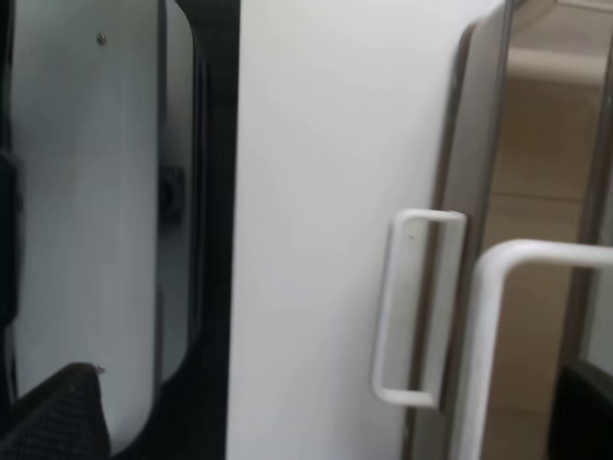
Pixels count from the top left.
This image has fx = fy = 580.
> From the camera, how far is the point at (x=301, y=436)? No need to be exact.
37 cm
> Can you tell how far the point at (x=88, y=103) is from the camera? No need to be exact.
53 cm
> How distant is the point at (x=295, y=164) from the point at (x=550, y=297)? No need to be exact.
17 cm
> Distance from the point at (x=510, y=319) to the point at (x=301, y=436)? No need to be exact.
15 cm
